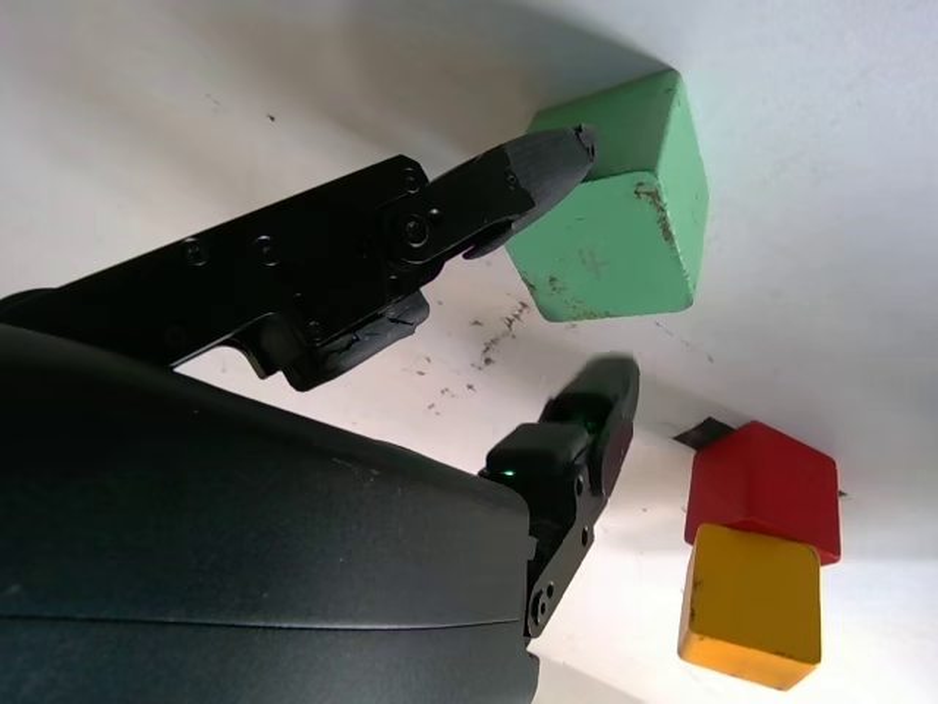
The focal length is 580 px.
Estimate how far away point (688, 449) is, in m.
0.295
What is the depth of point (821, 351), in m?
0.217
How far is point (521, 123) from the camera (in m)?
0.188
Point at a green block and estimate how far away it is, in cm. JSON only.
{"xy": [616, 220], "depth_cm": 14.1}
